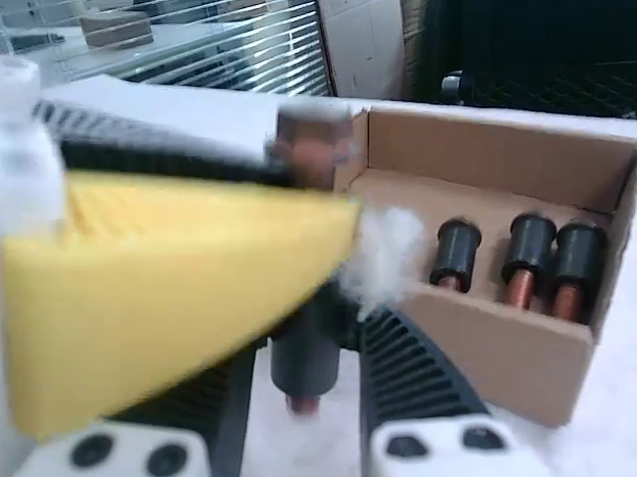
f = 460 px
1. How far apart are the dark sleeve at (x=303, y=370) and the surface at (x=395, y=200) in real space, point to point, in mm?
180 mm
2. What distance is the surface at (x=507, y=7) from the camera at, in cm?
60.4 cm
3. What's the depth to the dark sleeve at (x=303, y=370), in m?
0.120 m
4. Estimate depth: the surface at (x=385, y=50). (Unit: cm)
105.2 cm
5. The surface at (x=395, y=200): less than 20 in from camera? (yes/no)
yes
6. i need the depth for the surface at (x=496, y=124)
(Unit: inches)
9.9 in
